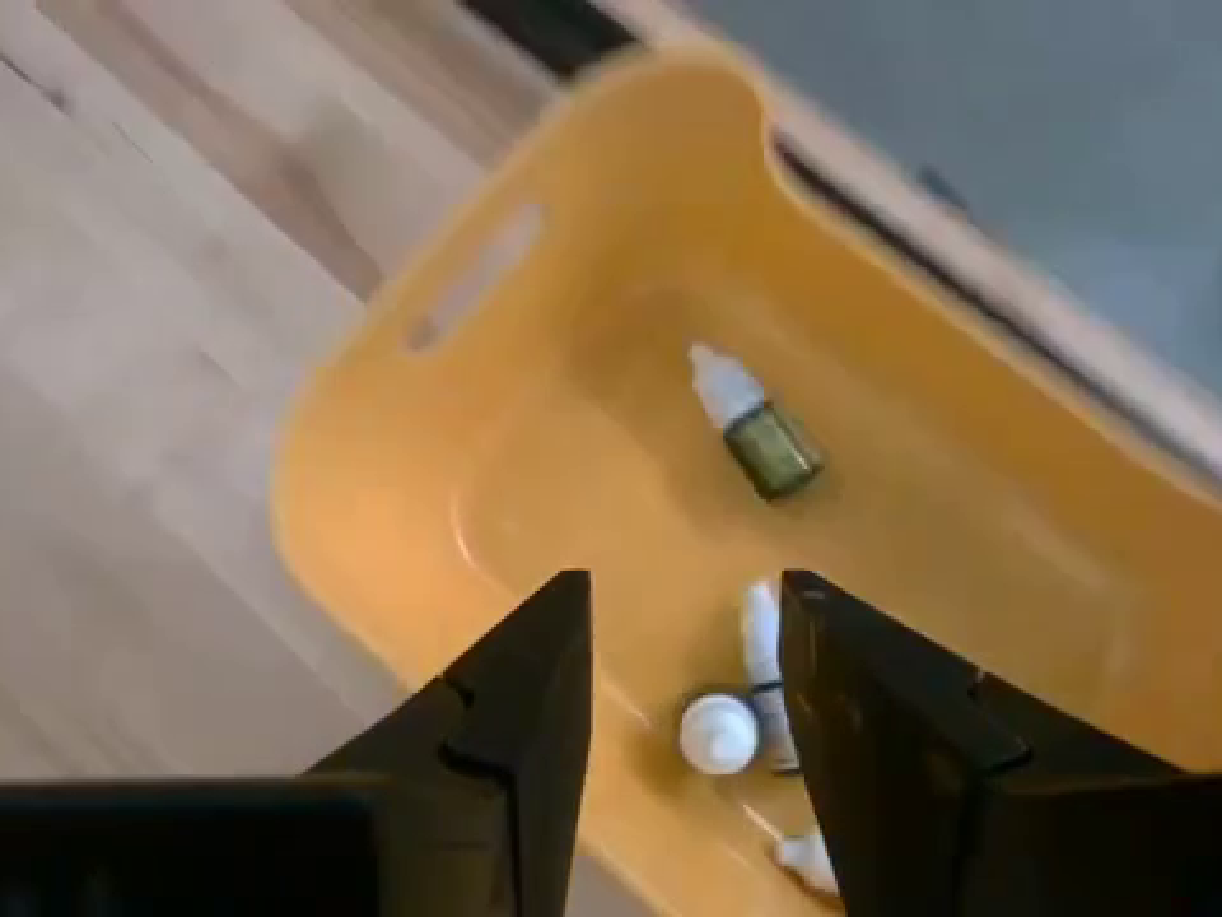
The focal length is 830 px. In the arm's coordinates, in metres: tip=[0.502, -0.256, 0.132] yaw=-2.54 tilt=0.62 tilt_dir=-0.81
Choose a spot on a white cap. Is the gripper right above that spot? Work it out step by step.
White cap: pixel (726, 385)
Going straight down, the gripper lands at: (703, 640)
Offset right in the image ≈ 0.008 m
Offset up in the image ≈ 0.071 m
Image right, in the arm's axes = (cos(yaw), sin(yaw)) = (cos(-2.54), sin(-2.54)) = (-0.824, -0.566)
Image up, in the arm's axes = (-sin(yaw), cos(yaw)) = (0.566, -0.824)
Move = offset right × image right + offset up × image up = 0.008 × (-0.824, -0.566) + 0.071 × (0.566, -0.824) = (0.034, -0.063) m
Target = tip + move = (0.502, -0.256) + (0.034, -0.063) = (0.536, -0.319) m
Distance to move = √(0.034² + (-0.063)²) = 0.072 m
Lined up (within 0.02 m)? 0.072 ≥ 0.02, so no
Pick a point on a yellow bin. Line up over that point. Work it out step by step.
Yellow bin: pixel (423, 485)
Going straight down, the gripper lands at: (703, 640)
Offset right in the image ≈ -0.074 m
Offset up in the image ≈ 0.040 m
Image right, in the arm's axes = (cos(yaw), sin(yaw)) = (cos(-2.54), sin(-2.54)) = (-0.824, -0.566)
Image up, in the arm's axes = (-sin(yaw), cos(yaw)) = (0.566, -0.824)
Move = offset right × image right + offset up × image up = -0.074 × (-0.824, -0.566) + 0.040 × (0.566, -0.824) = (0.084, 0.009) m
Target = tip + move = (0.502, -0.256) + (0.084, 0.009) = (0.586, -0.247) m
Distance to move = √(0.084² + 0.009²) = 0.084 m
Already lined up (within 0.02 m)? 0.084 ≥ 0.02, so no
